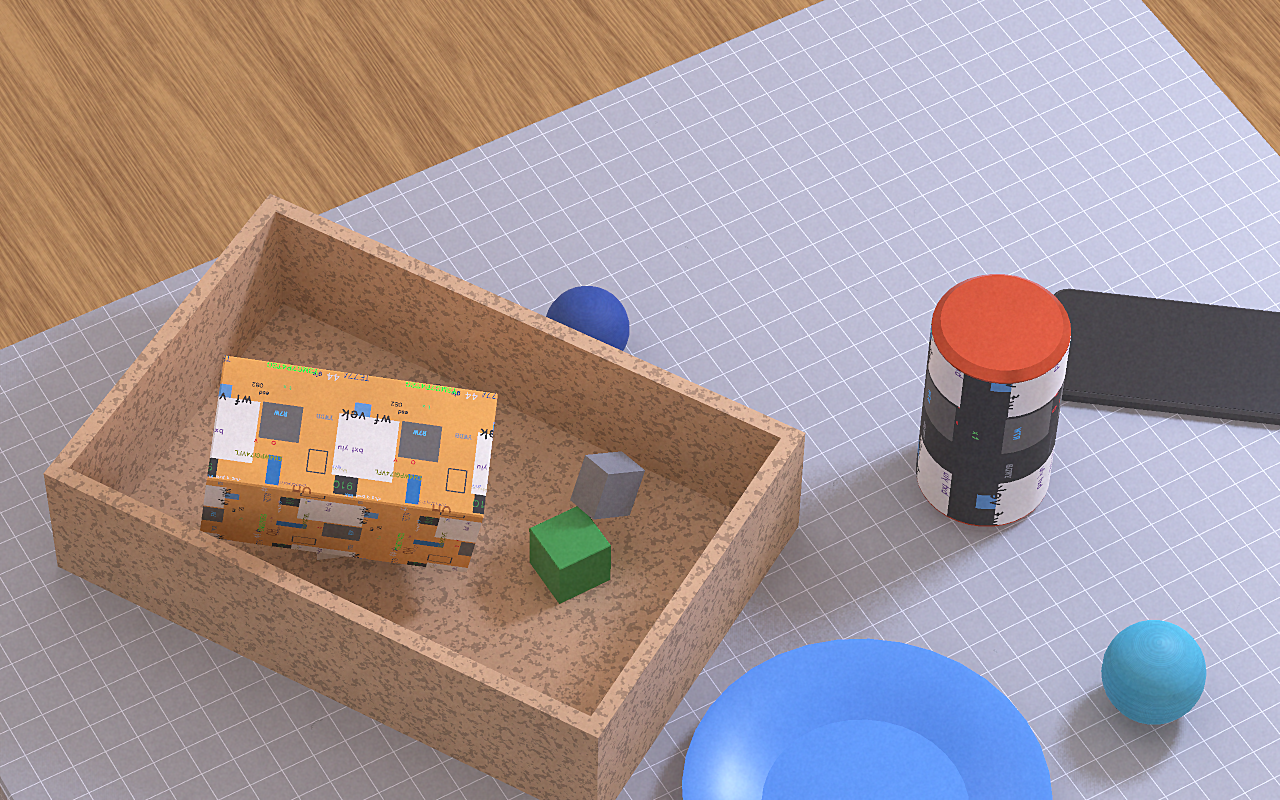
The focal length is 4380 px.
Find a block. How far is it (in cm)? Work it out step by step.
Location: (569, 554)
Opposite edges: (552, 517), (587, 590)
Span in the image = √((587 − 552)² + (590 − 517)²) = 81 px
Actual span ≈ 3.9 cm
Distance = focal length × actual span ÷ span in the image = 4380 × 3.9 ÷ 81 = 210.9 cm
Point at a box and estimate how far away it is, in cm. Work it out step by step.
Location: (348, 464)
Opposite edges: (212, 445), (486, 484)
Span in the image = √((486 − 212)² + (484 − 445)²) = 277 px
Actual span ≈ 12.8 cm
Distance = focal length × actual span ÷ span in the image = 4380 × 12.8 ÷ 277 = 202.4 cm
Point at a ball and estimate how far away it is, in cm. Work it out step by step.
Location: (1153, 672)
Opposite edges: (1125, 629), (1182, 715)
Span in the image = √((1182 − 1125)² + (715 − 629)²) = 103 px
Actual span ≈ 4.8 cm
Distance = focal length × actual span ÷ span in the image = 4380 × 4.8 ÷ 103 = 204.1 cm
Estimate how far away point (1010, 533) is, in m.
2.143
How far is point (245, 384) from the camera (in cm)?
203.0
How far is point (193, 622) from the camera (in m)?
2.093
